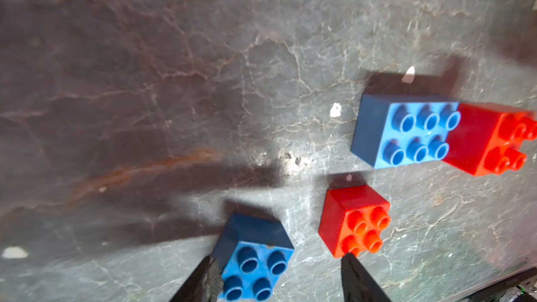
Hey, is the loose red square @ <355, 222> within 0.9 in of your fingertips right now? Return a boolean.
False

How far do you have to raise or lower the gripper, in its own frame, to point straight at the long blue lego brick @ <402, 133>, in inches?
up by 1.7

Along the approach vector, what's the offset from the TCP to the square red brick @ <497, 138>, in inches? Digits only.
1.2

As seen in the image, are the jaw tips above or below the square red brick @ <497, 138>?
Below

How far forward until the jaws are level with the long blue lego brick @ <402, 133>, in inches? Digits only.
1.4

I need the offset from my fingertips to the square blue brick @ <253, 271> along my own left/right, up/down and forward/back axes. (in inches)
left by 0.5, then down by 0.1, then back by 0.0

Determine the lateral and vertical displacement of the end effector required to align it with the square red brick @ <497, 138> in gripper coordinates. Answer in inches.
right by 4.1, then up by 1.7

